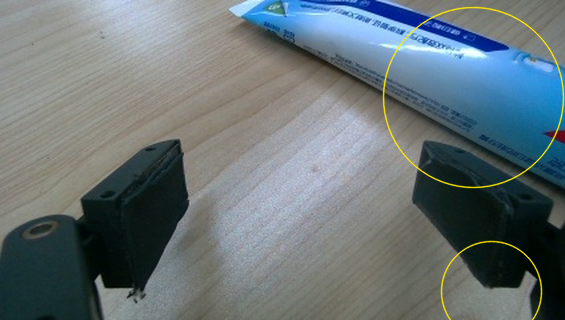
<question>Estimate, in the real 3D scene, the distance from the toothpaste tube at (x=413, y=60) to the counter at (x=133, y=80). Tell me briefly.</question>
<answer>Best guess: 0.131 metres.</answer>
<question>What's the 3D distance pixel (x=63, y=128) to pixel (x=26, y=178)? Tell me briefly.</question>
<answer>0.026 metres</answer>
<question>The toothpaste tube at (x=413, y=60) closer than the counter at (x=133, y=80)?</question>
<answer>yes</answer>
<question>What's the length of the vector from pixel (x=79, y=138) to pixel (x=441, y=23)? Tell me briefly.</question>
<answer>Close to 0.166 metres.</answer>
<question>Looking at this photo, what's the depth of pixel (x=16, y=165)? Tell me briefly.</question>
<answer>About 0.123 metres.</answer>
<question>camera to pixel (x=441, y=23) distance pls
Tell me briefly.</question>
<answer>About 0.121 metres.</answer>
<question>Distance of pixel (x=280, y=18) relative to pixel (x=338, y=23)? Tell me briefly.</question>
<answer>0.030 metres</answer>
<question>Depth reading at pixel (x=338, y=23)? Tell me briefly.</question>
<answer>Depth: 0.131 metres.</answer>
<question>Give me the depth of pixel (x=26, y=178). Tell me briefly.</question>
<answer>Pixel (x=26, y=178) sits about 0.121 metres away.</answer>
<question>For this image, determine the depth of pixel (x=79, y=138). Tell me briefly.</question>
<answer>The depth is 0.130 metres.</answer>
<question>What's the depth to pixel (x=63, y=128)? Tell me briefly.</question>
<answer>Looks like 0.132 metres.</answer>
